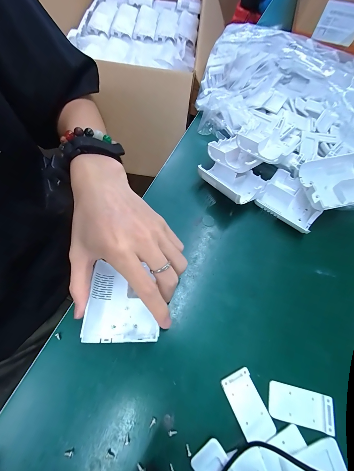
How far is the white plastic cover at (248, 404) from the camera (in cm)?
18.5
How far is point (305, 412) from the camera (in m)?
0.185
